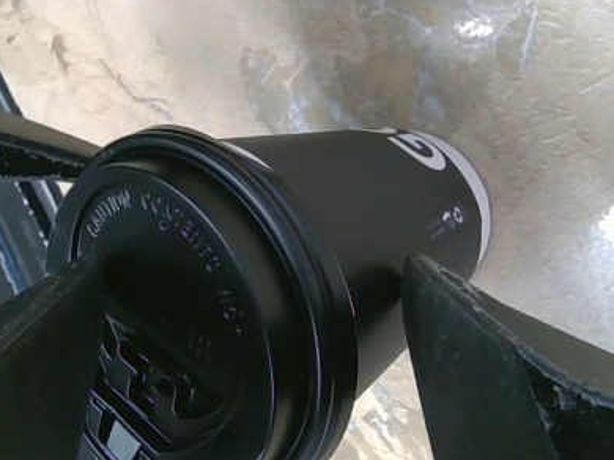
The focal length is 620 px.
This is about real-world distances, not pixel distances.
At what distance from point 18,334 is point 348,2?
0.578 feet

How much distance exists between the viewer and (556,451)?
7.8cm

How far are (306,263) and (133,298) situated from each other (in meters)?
0.044

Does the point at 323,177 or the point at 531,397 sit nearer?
the point at 531,397

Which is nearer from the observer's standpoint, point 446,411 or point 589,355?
point 589,355

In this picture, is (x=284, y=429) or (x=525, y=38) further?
(x=525, y=38)

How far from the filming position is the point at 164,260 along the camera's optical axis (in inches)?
5.07

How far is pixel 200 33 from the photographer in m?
0.276

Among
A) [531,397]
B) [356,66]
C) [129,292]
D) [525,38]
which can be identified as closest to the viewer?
[531,397]

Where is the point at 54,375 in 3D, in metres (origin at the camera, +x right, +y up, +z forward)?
(-0.045, -0.026, 0.108)

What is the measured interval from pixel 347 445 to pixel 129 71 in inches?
8.35

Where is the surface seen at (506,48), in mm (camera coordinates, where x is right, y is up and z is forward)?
(62, 57, 195)

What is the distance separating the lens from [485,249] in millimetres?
213

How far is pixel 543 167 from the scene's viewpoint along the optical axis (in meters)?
0.198

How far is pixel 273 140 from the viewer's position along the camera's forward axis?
158 mm

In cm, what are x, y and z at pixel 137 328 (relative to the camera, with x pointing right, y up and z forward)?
(-3.9, -2.2, 14.0)

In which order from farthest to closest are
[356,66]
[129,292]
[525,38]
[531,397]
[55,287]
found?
1. [356,66]
2. [525,38]
3. [129,292]
4. [55,287]
5. [531,397]

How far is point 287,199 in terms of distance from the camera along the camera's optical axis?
0.124 meters

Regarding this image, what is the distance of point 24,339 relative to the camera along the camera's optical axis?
94 mm

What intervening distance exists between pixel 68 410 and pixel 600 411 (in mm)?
92

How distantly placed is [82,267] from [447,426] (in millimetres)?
80

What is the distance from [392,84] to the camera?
223 millimetres

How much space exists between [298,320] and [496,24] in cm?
12.6
